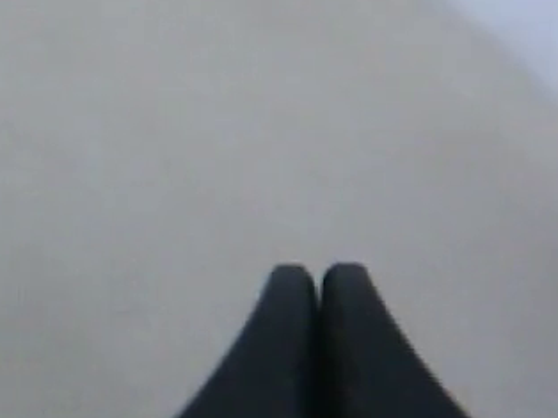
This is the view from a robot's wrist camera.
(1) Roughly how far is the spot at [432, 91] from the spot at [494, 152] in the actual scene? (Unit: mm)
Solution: 44 mm
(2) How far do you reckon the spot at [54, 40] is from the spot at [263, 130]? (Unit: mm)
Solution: 104 mm
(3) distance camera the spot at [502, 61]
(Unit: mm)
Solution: 467 mm
